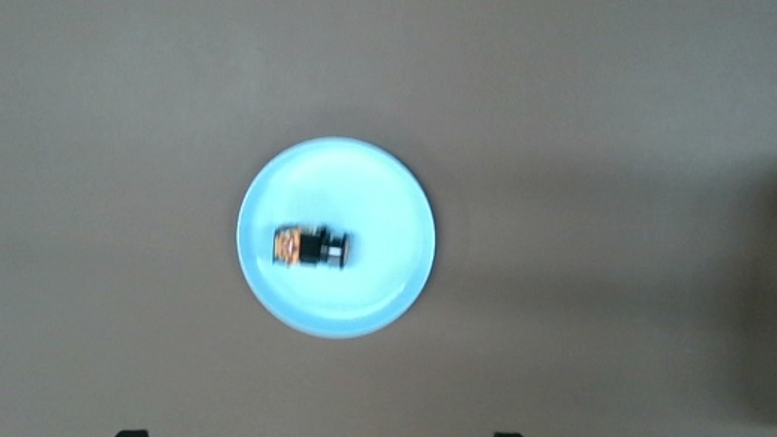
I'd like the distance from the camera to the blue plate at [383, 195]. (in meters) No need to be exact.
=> Looks like 0.54 m.
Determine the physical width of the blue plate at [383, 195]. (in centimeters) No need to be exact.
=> My estimate is 19 cm.
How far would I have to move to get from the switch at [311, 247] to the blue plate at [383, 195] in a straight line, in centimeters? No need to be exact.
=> 8 cm
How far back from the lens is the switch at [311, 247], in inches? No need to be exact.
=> The switch at [311, 247] sits about 21 in away.
